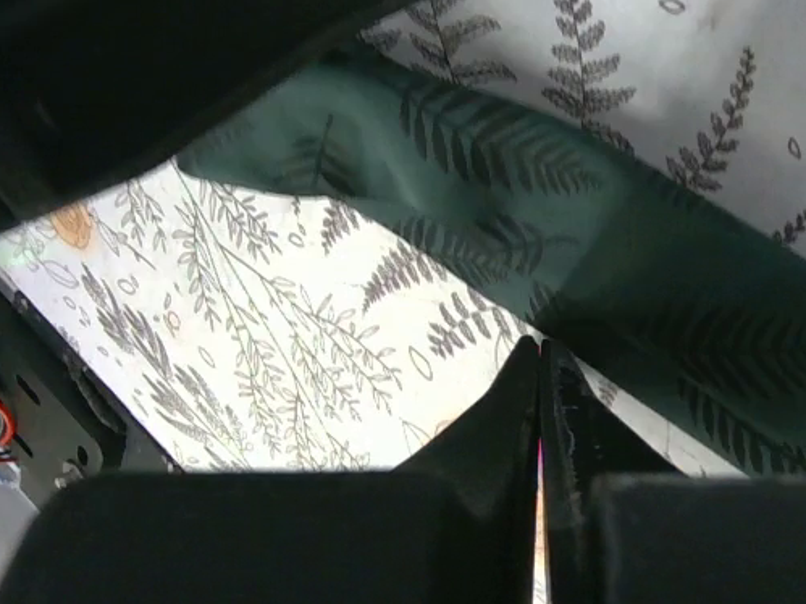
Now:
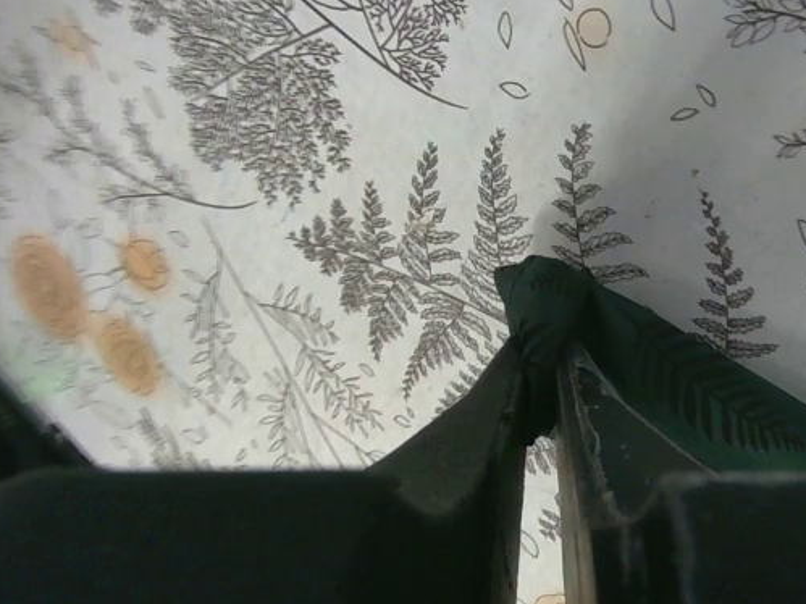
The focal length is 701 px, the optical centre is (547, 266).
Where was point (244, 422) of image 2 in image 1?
[165, 264]
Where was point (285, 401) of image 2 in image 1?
[194, 235]
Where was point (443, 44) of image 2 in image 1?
out of view
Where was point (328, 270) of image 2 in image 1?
hidden
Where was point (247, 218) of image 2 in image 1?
hidden
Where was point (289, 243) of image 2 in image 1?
hidden
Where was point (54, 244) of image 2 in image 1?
out of view
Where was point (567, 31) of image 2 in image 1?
out of view
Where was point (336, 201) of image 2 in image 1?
out of view
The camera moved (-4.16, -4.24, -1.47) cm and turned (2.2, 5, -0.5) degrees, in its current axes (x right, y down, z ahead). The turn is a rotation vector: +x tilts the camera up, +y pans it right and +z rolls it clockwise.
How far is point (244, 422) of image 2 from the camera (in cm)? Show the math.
Match in image 1: (165, 264)
Lens distortion: small
Corrected for the turn = (165, 264) rotated by (-2.2, -5, 0.5) degrees = (81, 288)
Parallax in x = 81 - 244 = -163 px
Pixels from centre = 81 - 547 = -466 px
Depth = (focal length · move right - pixels from centre · move ahead) / parallax = (701 · (-4.16) - (-466) · (-1.47)) / (-163) = (-2916.16 - 685.02) / (-163) = -3601.18 / (-163) = 22.1 cm
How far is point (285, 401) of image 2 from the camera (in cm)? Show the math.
Match in image 1: (194, 235)
Lens distortion: small
Corrected for the turn = (194, 235) rotated by (-2.2, -5, 0.5) degrees = (114, 258)
Parallax in x = 114 - 285 = -171 px
Pixels from centre = 114 - 547 = -433 px
Depth = (focal length · move right - pixels from centre · move ahead) / parallax = (701 · (-4.16) - (-433) · (-1.47)) / (-171) = (-2916.16 - 636.51) / (-171) = -3552.67 / (-171) = 20.8 cm
